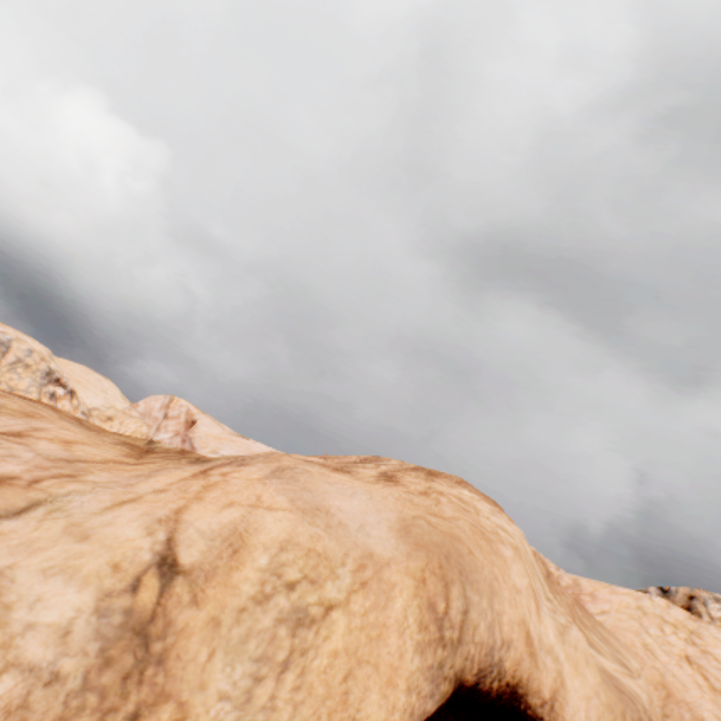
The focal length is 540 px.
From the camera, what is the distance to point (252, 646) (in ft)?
12.7

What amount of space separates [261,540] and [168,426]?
48.7 meters

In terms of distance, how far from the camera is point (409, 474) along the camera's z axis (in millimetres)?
7485

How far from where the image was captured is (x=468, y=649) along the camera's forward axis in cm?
522

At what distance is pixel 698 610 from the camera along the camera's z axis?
2893 inches

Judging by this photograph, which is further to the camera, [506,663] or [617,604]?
[617,604]

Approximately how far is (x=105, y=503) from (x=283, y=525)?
168 centimetres

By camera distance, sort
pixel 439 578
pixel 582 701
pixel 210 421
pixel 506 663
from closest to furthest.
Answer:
pixel 439 578 → pixel 506 663 → pixel 582 701 → pixel 210 421

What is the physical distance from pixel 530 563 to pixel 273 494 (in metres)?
3.82

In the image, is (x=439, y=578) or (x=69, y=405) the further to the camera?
(x=69, y=405)

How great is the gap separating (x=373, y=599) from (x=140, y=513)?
2259mm

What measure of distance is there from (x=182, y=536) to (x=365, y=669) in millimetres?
1894

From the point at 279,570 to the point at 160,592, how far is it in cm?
100

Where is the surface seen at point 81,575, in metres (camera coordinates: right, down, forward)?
(-2.08, 1.61, 3.76)

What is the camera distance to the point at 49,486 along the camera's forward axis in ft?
15.7

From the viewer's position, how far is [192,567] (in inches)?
165

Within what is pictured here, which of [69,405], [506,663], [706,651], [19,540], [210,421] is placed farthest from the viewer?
[210,421]

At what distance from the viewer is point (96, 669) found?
3282mm

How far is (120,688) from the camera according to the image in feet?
10.8

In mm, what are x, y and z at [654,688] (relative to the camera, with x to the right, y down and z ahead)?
(12995, 14682, 24096)

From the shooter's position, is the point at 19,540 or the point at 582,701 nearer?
the point at 19,540

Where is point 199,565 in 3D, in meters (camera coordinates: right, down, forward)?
(-1.32, 1.69, 4.22)

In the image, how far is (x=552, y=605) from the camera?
7.09 m
